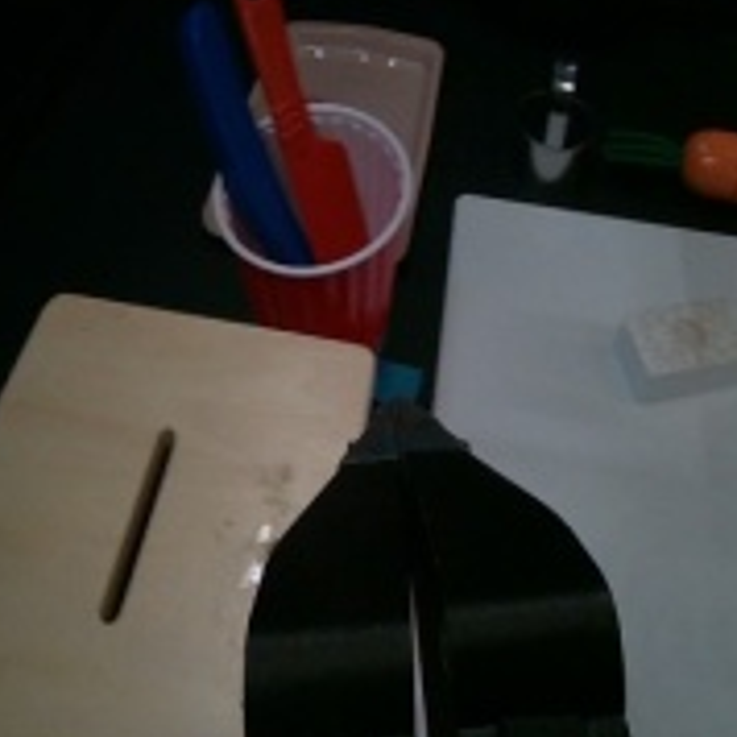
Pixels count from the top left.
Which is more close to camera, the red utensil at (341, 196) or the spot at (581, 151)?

The red utensil at (341, 196) sits closer.

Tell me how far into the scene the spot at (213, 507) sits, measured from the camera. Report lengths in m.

It's 0.238 m away.

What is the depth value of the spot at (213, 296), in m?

That's 0.456 m.

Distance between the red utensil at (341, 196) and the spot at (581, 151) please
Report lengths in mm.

It's about 212 mm.

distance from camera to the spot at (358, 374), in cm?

About 26.9 cm.

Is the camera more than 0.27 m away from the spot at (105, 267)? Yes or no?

yes

